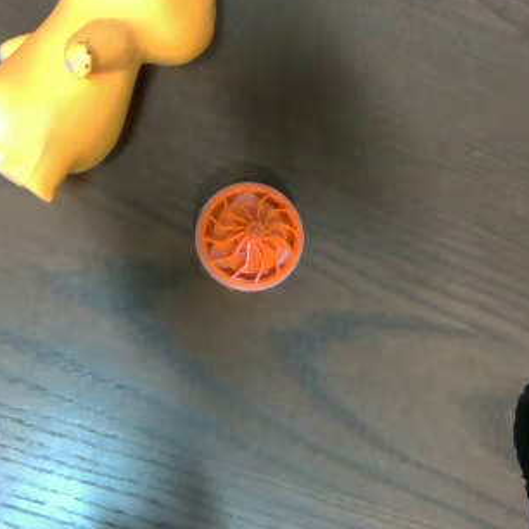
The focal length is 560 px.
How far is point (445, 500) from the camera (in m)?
0.282
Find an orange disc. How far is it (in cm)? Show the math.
Location: (249, 237)
Opposite edges: (196, 237), (303, 237)
Span in the image = 303 - 196 = 107 px
True span ~ 5.1 cm
Depth = focal length * true span / span in the image = 560 * 5.1 / 107 = 26.7 cm
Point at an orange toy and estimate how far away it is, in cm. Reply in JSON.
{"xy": [38, 113], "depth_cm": 22.4}
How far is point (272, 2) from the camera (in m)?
0.314
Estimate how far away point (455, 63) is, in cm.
32.6
